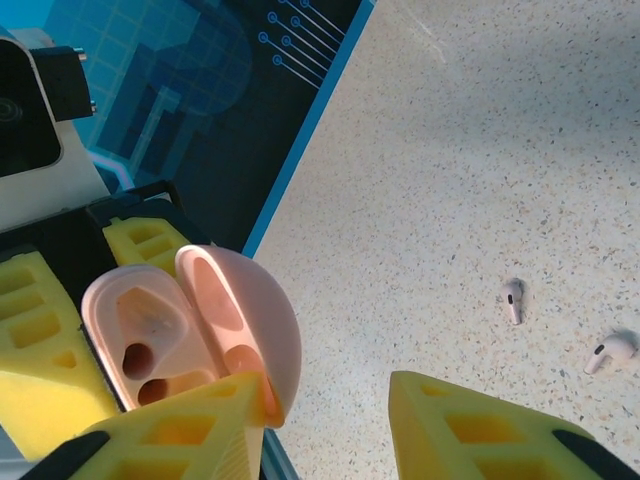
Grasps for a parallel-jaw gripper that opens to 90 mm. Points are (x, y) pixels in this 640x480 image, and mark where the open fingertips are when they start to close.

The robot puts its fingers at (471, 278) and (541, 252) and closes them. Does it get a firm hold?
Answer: No

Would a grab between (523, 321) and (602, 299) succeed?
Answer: No

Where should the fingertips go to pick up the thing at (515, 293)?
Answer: [[494, 311], [539, 296]]

